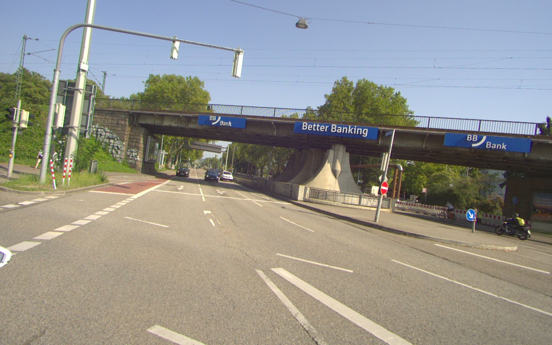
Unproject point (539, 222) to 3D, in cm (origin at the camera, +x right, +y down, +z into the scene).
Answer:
(2094, 324, 2268)

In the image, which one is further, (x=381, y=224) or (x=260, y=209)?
(x=260, y=209)

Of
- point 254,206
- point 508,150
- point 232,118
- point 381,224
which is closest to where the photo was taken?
point 381,224

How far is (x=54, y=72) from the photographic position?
10.7 meters

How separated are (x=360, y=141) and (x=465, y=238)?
1290 cm

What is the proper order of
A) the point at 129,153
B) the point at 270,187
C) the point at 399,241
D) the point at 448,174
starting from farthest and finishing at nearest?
1. the point at 448,174
2. the point at 129,153
3. the point at 270,187
4. the point at 399,241

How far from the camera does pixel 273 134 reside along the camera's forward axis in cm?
2575

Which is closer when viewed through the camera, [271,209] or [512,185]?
[271,209]

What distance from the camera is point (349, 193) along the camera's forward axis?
23.9 metres

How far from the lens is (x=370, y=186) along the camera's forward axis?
59.9m

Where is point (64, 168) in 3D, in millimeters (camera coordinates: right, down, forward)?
(-10270, -552, 13680)

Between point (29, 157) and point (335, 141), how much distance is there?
24916mm

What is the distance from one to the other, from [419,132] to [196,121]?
66.1 ft

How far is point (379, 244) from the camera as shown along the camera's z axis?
8678mm

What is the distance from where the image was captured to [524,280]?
6412 millimetres

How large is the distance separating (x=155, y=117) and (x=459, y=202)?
35.9m

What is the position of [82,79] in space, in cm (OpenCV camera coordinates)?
(-943, -471, 1377)

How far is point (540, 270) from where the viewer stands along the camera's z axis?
7.85m

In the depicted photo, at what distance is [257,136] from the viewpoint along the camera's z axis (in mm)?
29599

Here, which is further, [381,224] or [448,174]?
[448,174]

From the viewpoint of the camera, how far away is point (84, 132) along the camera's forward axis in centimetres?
1435

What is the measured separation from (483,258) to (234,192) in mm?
17657

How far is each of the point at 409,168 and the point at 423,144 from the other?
40328 millimetres
